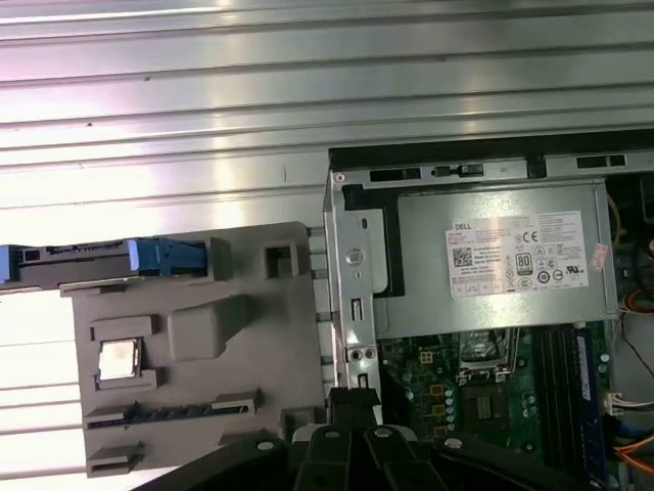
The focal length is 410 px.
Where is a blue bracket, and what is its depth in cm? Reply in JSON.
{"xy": [153, 256], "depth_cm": 22.1}
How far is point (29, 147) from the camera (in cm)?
38.0
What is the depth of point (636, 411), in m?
0.33
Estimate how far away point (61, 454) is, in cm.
36.7
